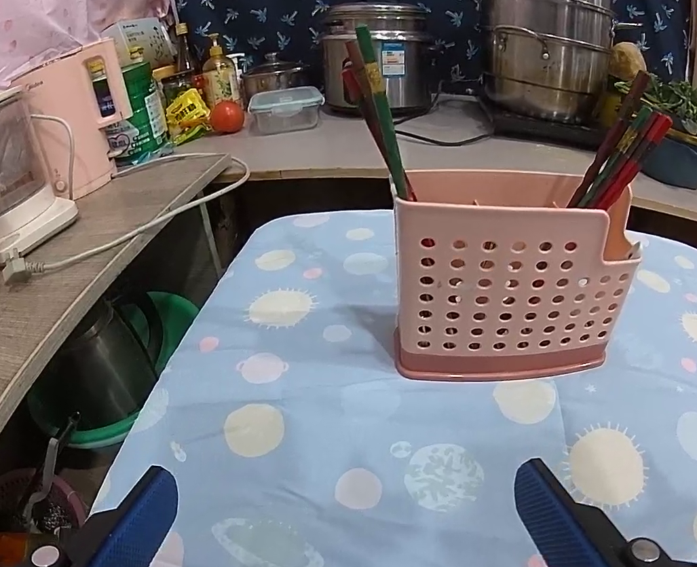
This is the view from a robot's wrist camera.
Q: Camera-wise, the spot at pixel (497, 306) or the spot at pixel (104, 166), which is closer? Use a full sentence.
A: Of the two, the spot at pixel (497, 306) and the spot at pixel (104, 166), the one nearest the camera is the spot at pixel (497, 306).
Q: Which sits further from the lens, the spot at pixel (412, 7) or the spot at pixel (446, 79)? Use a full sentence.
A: Given the spot at pixel (446, 79) and the spot at pixel (412, 7), the farther one from the lens is the spot at pixel (446, 79).
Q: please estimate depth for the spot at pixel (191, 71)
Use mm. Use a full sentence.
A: The camera depth at the spot at pixel (191, 71) is 881 millimetres.
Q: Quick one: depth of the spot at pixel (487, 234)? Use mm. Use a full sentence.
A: The estimated depth of the spot at pixel (487, 234) from the camera is 242 millimetres.
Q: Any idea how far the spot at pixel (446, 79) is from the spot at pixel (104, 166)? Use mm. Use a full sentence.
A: A straight line from the spot at pixel (446, 79) to the spot at pixel (104, 166) would be 906 millimetres long.
